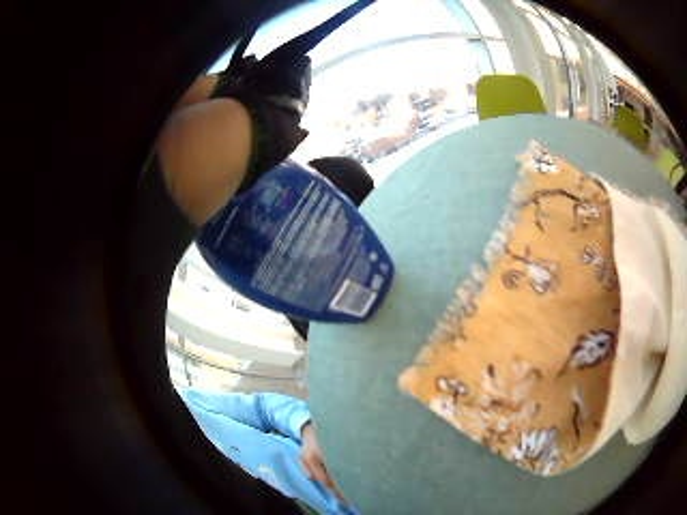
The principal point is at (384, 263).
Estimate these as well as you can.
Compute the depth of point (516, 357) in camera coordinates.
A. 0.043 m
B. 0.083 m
B. 0.083 m
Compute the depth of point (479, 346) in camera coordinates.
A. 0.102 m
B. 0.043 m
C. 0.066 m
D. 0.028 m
A. 0.102 m
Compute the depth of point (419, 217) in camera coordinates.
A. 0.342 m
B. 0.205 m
B. 0.205 m
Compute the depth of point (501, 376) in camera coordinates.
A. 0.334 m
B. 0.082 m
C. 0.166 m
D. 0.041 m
B. 0.082 m
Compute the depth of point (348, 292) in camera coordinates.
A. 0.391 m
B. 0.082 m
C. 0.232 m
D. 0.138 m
D. 0.138 m
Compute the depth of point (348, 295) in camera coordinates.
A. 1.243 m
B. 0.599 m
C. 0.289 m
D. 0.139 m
D. 0.139 m
